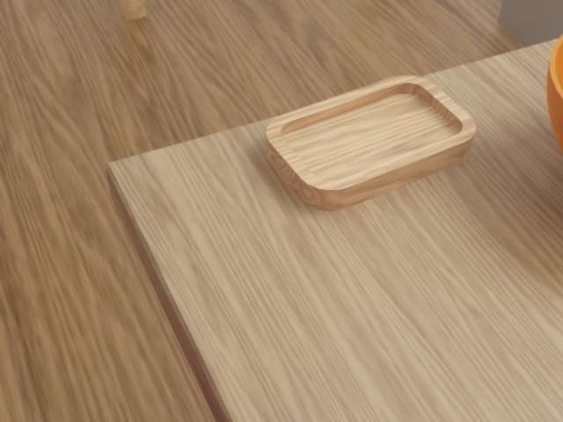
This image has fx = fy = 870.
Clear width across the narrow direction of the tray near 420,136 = 6 cm
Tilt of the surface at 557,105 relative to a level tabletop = 83 degrees
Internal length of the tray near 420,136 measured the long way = 10 cm
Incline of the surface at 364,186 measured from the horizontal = 89 degrees
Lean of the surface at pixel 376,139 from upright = 90 degrees
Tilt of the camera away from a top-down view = 46 degrees
